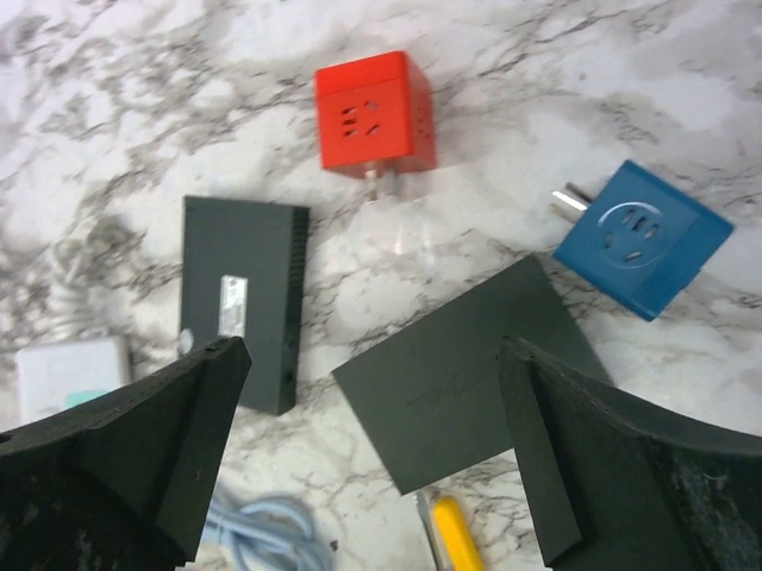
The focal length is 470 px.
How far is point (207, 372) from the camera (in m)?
0.125
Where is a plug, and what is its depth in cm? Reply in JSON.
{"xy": [641, 240], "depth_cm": 22.5}
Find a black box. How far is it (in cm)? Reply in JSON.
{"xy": [244, 250], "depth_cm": 34.5}
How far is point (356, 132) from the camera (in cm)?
27.1
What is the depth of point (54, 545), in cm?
6.9
